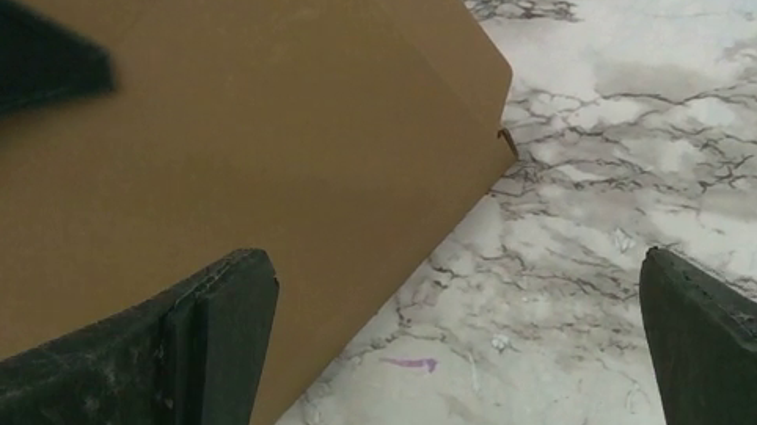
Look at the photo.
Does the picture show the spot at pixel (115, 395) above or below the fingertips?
below
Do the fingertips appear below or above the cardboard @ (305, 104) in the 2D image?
below
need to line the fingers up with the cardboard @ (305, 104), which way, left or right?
left
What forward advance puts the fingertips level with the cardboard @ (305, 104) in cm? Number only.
9.1
